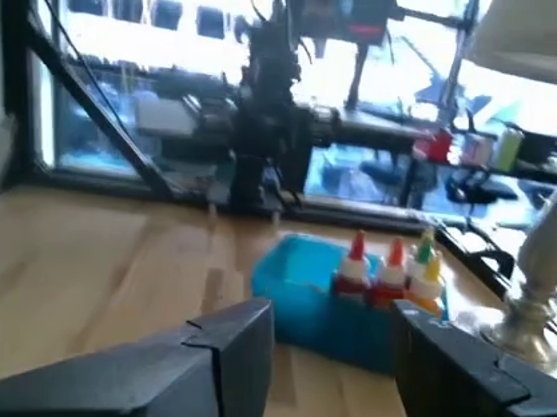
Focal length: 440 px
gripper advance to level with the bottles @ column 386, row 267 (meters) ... 0.252
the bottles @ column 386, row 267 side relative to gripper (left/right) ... right
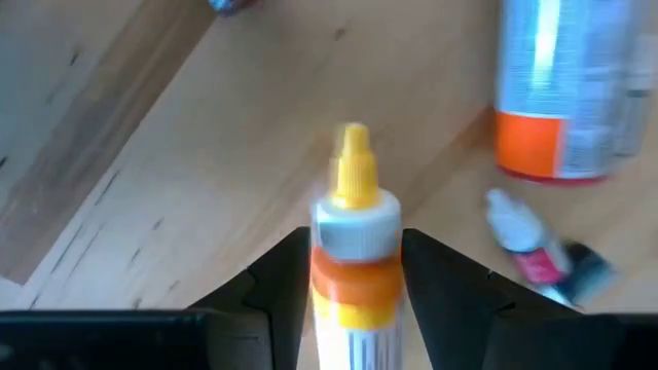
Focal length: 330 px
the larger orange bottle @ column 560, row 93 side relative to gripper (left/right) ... right
